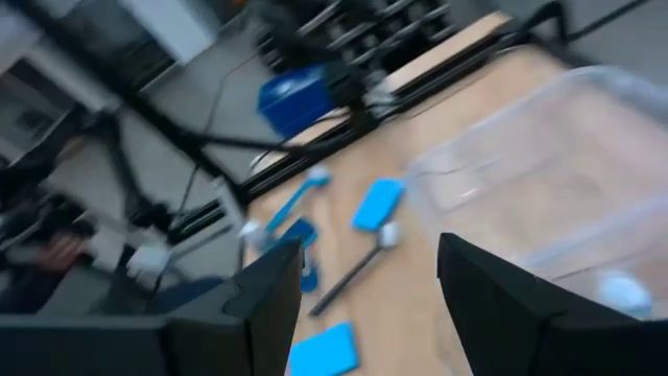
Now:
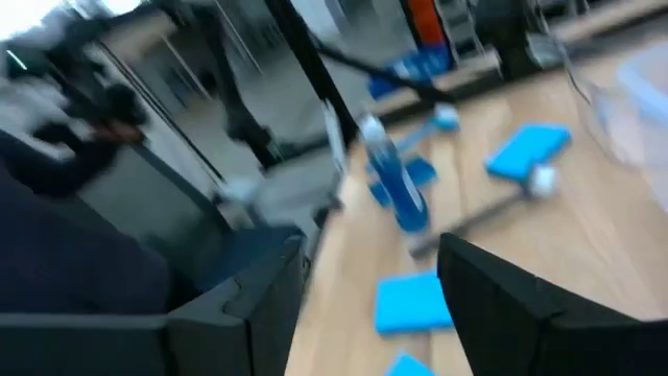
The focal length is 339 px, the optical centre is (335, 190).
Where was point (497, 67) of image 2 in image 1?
[351, 118]
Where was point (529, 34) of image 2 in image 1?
[366, 95]
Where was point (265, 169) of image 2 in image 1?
[172, 244]
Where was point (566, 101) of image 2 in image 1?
[401, 151]
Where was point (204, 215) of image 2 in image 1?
[121, 290]
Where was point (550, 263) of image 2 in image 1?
[400, 303]
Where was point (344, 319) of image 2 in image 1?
out of view
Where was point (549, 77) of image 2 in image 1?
[389, 126]
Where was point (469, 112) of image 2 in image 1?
[335, 164]
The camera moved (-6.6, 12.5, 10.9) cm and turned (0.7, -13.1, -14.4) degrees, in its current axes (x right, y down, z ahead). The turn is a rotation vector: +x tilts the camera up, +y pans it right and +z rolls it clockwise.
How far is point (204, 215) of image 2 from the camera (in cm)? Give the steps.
Match in image 1: (121, 290)
Lens distortion: small
With the camera's turn undone = (121, 290) rotated by (-0.7, 13.1, 14.4) degrees = (200, 242)
Disparity in y = 242 − 215 = 27 px
Pixels from centre = 242 − 190 = 52 px
Depth = (focal length × move down − pixels from centre × move ahead) ÷ disparity = (339 × 12.5 − 52 × 10.9) ÷ 27 = (4237.5 − 566.8) ÷ 27 = 3670.7 ÷ 27 = 136.0 cm
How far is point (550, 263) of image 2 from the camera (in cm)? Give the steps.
Match in image 1: (400, 303)
Lens distortion: small
With the camera's turn undone = (400, 303) rotated by (-0.7, 13.1, 14.4) degrees = (451, 339)
Disparity in x = 451 − 550 = -99 px
Pixels from centre = 451 − 335 = 116 px
Depth = (focal length × move right − pixels from centre × move ahead) ÷ disparity = (339 × (-6.6) − 116 × 10.9) ÷ (-99) = (-2237.4 − 1264.4) ÷ (-99) = -3501.8 ÷ (-99) = 35.4 cm
